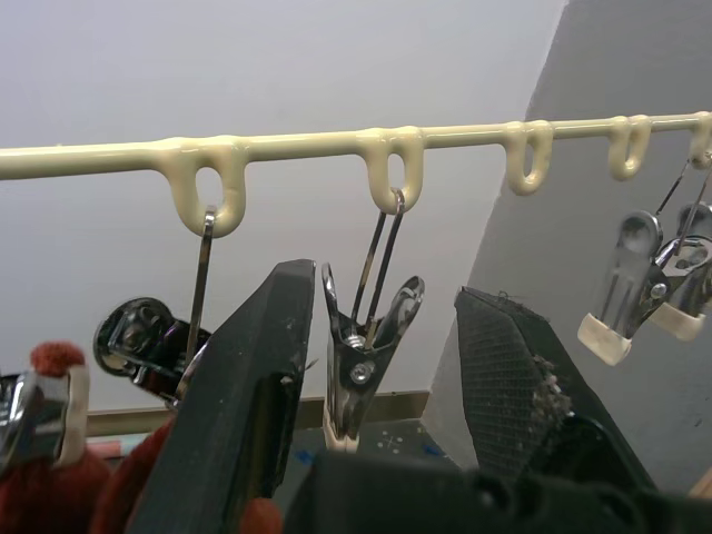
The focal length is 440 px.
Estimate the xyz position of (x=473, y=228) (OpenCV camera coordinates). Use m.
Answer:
(0.254, -0.083, 0.974)

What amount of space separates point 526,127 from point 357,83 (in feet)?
2.191

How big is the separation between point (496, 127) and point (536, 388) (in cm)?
10.8

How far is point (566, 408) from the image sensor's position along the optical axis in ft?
0.212

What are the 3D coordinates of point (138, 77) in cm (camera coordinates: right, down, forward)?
(-33.5, -28.7, 65.9)

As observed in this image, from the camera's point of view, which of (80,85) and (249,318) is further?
(80,85)

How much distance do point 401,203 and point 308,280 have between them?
0.106 ft

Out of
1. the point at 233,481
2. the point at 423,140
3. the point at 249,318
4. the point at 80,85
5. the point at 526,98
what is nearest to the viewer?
the point at 233,481

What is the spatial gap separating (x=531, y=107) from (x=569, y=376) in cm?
90.7

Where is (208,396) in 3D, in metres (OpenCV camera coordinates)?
(-0.022, 0.019, 0.063)

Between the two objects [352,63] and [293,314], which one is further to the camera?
[352,63]

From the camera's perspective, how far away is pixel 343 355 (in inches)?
4.03

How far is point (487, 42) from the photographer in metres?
0.805

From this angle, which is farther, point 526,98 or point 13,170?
point 526,98

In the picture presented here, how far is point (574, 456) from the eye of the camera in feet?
0.212

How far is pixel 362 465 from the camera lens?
0.054 metres

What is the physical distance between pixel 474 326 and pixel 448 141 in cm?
7.2

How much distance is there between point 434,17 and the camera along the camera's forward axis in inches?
29.71

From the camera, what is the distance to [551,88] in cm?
81.3

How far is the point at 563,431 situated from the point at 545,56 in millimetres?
963

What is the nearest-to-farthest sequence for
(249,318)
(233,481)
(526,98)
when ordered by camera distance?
(233,481), (249,318), (526,98)

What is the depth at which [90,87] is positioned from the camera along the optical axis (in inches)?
25.38

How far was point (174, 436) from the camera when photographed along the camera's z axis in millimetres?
60
